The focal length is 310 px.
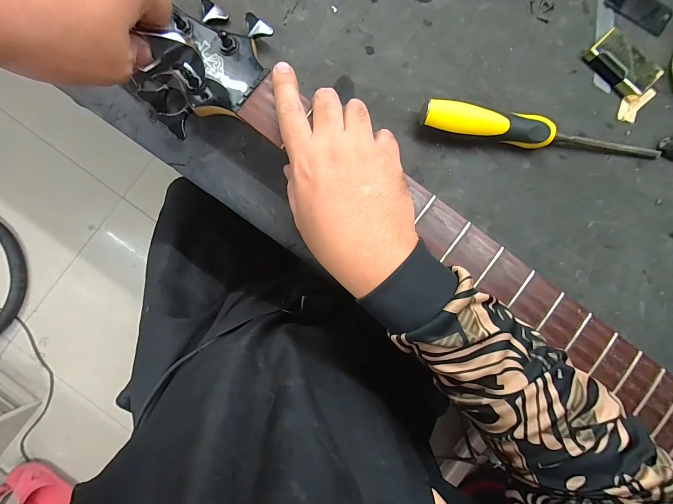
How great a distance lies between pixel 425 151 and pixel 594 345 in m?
0.23

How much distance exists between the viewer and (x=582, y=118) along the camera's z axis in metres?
0.33

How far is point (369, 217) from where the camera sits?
22.9 centimetres

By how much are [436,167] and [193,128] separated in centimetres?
25.4

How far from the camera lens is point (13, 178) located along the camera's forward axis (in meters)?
1.11

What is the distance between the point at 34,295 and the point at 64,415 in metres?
0.42

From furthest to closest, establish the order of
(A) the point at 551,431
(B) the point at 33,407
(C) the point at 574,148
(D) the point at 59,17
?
(B) the point at 33,407 → (C) the point at 574,148 → (A) the point at 551,431 → (D) the point at 59,17

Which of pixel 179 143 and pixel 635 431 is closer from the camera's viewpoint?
pixel 635 431

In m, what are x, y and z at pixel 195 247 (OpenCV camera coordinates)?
(-0.238, -0.008, 0.533)

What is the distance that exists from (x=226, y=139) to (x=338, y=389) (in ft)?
0.91

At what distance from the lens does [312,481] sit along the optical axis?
0.16m

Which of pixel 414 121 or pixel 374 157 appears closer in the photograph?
pixel 374 157

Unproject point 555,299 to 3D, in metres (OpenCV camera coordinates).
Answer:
(0.190, 0.041, 0.272)

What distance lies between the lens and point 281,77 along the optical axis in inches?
10.23

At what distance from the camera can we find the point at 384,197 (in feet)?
0.76

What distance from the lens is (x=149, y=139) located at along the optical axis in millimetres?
330

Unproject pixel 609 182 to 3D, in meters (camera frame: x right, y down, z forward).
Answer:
(0.283, -0.072, 0.326)

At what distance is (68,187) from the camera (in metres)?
1.11

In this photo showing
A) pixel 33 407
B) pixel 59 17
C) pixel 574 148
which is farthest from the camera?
pixel 33 407

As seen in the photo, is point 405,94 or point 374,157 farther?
point 405,94

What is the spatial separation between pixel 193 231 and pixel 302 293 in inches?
8.98

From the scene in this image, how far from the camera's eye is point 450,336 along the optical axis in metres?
0.22

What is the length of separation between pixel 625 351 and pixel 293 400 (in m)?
0.29
